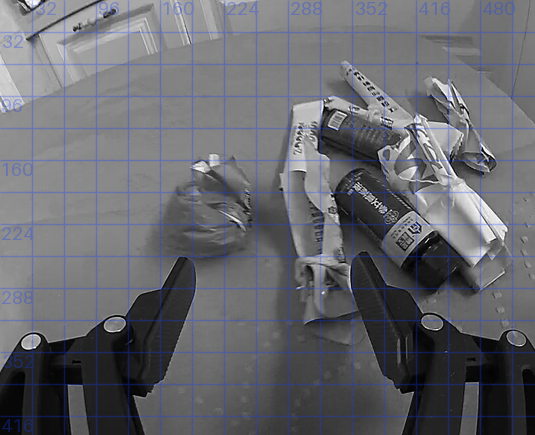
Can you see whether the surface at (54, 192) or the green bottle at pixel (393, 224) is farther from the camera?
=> the surface at (54, 192)
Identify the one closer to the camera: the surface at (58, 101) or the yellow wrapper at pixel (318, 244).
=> the yellow wrapper at pixel (318, 244)
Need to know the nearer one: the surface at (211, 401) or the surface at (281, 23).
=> the surface at (211, 401)
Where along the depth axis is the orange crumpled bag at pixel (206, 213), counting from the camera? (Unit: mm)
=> about 132 millimeters
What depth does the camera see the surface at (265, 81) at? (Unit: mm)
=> about 271 millimeters
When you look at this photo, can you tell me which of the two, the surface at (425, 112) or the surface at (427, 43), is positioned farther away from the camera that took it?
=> the surface at (427, 43)
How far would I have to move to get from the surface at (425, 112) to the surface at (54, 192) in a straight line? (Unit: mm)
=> about 311 millimeters
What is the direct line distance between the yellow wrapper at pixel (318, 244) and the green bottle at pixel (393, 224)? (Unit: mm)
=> about 34 millimeters
